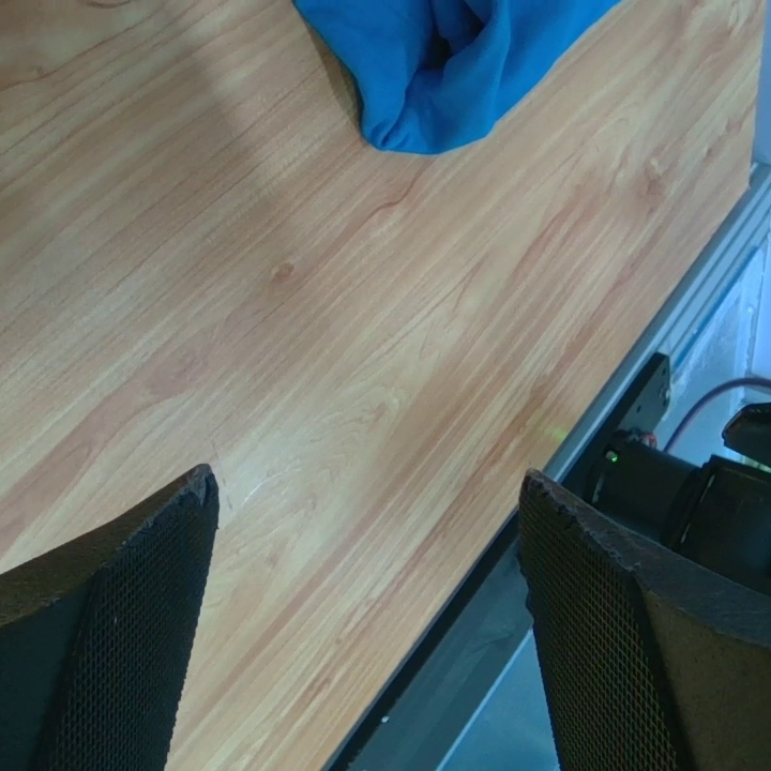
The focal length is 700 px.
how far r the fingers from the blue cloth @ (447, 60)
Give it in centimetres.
about 15.5 cm

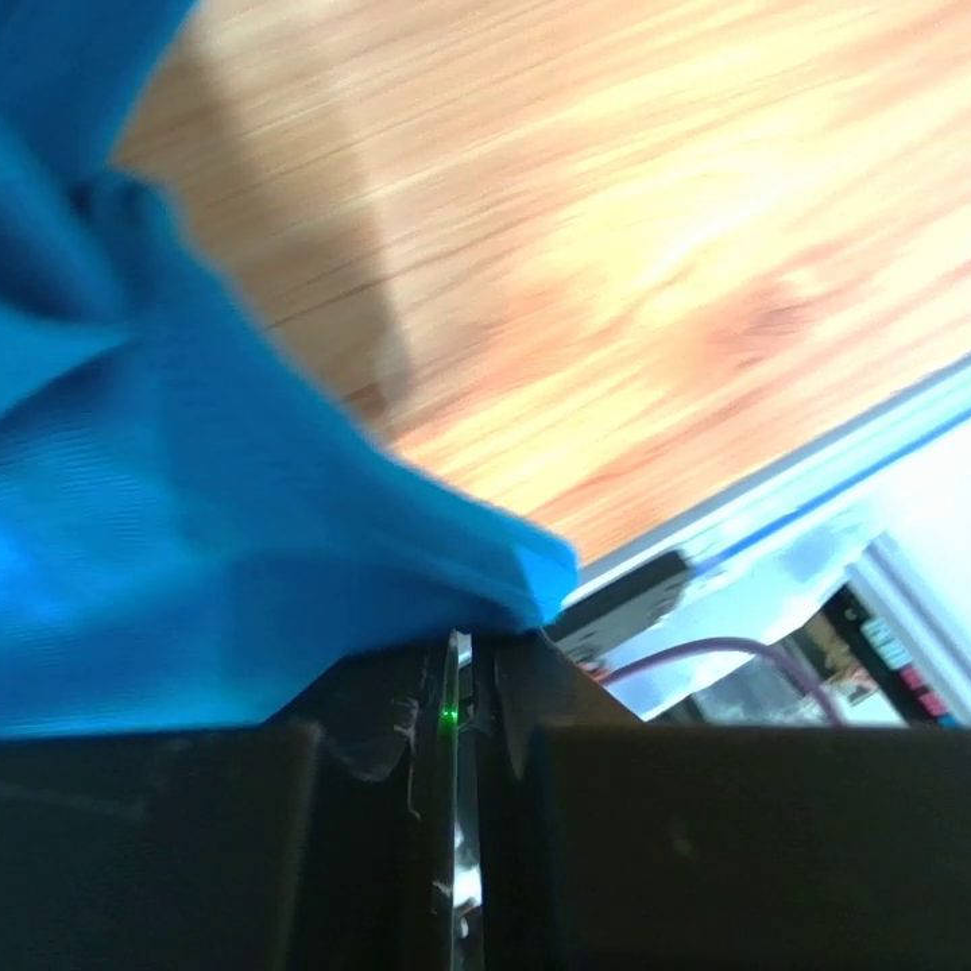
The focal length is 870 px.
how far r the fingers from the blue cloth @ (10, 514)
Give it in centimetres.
about 7.1 cm

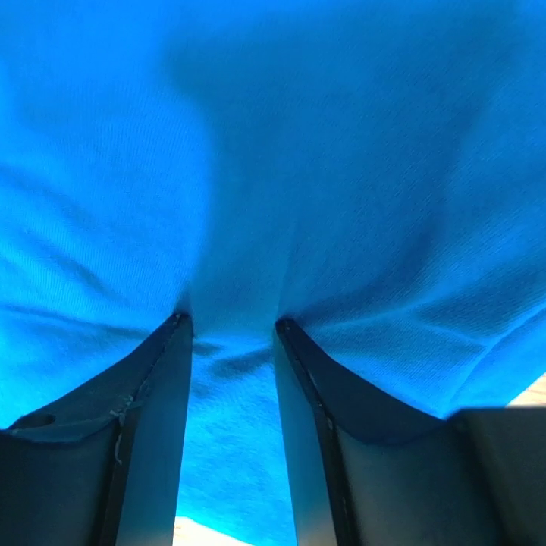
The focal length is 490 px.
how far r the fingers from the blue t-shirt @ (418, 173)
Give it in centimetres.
about 6.9 cm

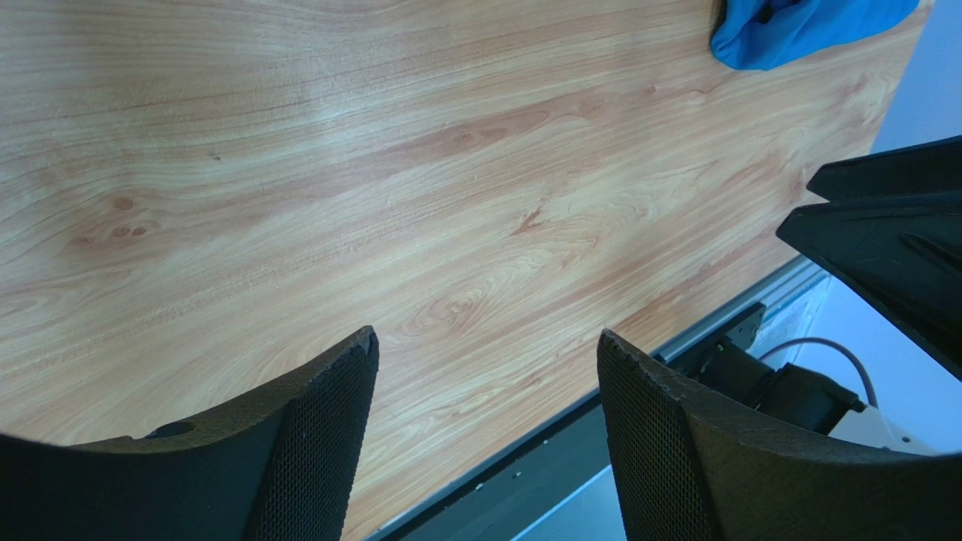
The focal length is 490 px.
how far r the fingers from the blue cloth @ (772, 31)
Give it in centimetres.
about 28.0 cm

